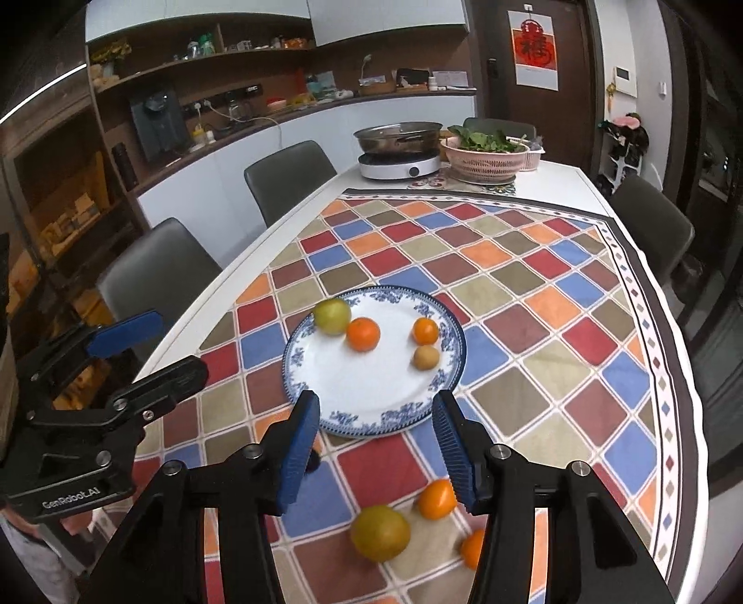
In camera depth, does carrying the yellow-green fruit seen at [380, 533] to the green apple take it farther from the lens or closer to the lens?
farther
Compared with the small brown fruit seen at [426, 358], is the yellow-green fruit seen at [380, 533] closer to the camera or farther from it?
closer
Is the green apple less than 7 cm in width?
yes
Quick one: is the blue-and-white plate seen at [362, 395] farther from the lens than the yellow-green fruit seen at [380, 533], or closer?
farther
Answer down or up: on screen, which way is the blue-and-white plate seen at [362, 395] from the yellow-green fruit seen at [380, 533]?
up
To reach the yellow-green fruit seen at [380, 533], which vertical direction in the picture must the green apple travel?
down
